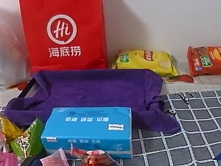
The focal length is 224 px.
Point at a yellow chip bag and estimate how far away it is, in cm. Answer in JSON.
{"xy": [144, 61], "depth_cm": 65.0}
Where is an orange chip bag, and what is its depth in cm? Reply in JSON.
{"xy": [216, 60], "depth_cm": 66.7}
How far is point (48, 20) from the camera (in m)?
0.55
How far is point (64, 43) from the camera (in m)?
0.58
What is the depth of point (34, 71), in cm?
62.2
